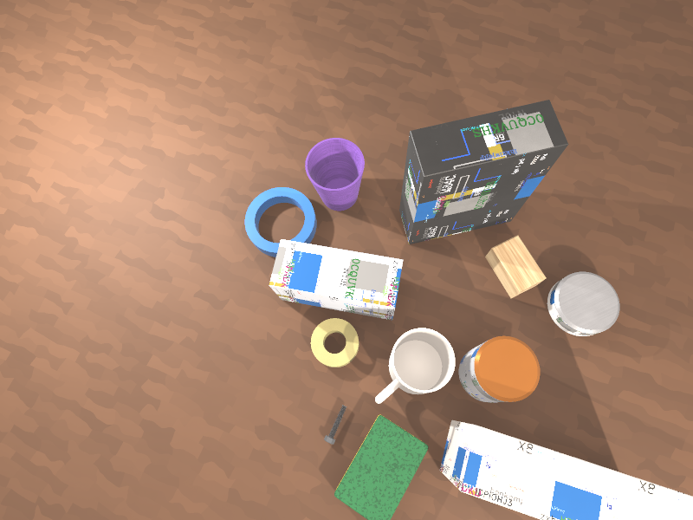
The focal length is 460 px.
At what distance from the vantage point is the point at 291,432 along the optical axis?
61.7cm

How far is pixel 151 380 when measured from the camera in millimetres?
649

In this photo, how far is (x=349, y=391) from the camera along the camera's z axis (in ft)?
2.06

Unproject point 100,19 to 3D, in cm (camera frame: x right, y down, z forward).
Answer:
(-46.0, -45.0, 85.5)

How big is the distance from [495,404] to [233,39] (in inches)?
29.38

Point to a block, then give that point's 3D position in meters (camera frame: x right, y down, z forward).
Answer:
(514, 266), at (0.230, 0.009, 0.624)

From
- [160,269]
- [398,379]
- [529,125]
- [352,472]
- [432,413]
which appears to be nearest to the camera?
[529,125]

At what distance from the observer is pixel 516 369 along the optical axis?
51.9 centimetres

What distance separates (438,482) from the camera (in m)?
0.59

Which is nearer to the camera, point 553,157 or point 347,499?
point 553,157

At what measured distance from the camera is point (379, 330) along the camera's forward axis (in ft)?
2.14

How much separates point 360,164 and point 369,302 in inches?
7.88

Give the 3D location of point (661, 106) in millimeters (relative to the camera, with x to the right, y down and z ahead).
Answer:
(505, -247, 733)

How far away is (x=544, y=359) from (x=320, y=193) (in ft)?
1.26

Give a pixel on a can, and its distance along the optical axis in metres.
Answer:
(583,304), 0.611 metres

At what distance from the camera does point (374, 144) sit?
2.435 feet

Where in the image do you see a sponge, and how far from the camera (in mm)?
[381,471], 572 mm

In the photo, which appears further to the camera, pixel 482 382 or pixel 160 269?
pixel 160 269

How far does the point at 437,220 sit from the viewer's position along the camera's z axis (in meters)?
0.62

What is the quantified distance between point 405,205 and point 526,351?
245 millimetres
